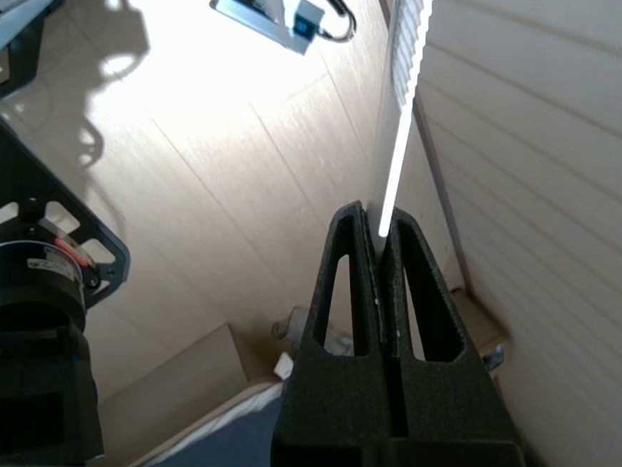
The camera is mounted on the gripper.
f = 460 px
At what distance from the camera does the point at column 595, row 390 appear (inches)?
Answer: about 46.0in
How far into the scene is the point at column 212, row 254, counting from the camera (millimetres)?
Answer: about 1283mm
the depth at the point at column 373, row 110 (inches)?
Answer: about 46.8in
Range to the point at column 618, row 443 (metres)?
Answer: about 1.221m
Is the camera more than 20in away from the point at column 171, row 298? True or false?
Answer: true
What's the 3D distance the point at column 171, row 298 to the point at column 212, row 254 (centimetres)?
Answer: about 18.4cm
